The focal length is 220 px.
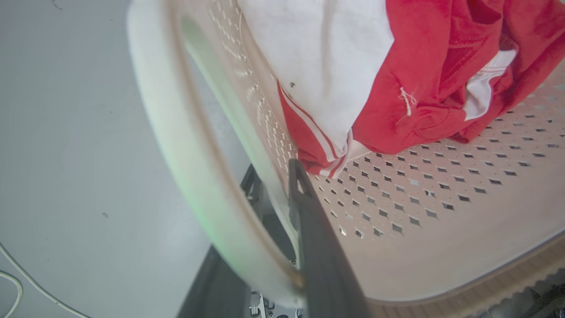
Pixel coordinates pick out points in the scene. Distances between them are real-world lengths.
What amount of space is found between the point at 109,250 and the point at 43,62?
1.169 ft

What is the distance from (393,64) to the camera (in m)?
0.180

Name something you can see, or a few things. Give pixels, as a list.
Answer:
- white handle (185, 168)

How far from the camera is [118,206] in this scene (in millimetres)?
392

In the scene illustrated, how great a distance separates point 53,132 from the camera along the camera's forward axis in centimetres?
36.6

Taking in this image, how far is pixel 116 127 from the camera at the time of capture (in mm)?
385

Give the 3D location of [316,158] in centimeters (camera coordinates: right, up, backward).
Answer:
(3.5, -0.7, -22.5)

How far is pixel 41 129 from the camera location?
14.68 inches

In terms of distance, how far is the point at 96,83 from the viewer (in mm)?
359

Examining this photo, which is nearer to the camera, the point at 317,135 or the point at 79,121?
the point at 317,135

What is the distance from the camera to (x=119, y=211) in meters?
0.394

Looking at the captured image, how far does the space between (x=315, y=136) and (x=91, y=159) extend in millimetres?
414

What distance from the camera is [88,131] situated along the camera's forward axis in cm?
37.3

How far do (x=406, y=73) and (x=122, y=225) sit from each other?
1.641 ft

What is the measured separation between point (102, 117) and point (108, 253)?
254 millimetres

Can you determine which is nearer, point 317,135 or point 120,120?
point 317,135

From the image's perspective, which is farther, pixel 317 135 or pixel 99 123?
pixel 99 123

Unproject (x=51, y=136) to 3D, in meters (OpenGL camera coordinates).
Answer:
(-0.412, 0.028, -0.367)
